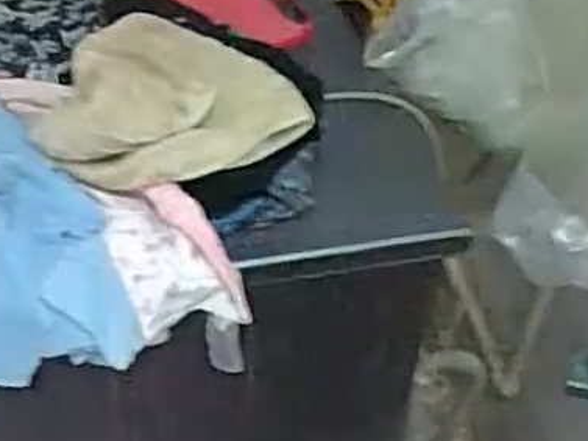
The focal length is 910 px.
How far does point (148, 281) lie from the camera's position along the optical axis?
0.890 metres

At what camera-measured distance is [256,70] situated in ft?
3.210

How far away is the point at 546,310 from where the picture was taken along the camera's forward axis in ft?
4.795

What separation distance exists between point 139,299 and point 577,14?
66.7 centimetres

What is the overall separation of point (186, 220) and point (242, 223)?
0.068 meters

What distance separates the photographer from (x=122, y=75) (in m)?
0.999

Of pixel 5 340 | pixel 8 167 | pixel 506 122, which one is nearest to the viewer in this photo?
pixel 5 340

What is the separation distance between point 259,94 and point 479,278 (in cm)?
63.0

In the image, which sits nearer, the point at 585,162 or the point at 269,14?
the point at 585,162

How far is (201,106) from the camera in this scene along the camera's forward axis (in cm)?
94.3

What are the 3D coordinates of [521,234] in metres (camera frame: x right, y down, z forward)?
(0.208, 0.013, 0.851)

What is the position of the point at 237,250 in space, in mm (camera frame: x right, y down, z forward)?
(-59, 31, 952)

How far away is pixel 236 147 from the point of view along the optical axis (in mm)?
913

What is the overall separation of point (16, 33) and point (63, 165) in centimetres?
29.6

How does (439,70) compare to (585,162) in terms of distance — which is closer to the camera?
(585,162)

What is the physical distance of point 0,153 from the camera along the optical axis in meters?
0.933

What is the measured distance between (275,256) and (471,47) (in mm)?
440

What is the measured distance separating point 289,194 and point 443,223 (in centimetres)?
16.8

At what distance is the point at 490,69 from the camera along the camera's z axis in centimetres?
120.2

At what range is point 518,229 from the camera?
84.5 centimetres

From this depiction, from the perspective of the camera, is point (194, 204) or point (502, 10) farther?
point (502, 10)

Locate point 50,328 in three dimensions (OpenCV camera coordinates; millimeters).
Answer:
(-232, 103, 851)

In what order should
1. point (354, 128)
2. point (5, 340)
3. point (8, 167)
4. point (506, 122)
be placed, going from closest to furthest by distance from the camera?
point (5, 340) < point (8, 167) < point (354, 128) < point (506, 122)
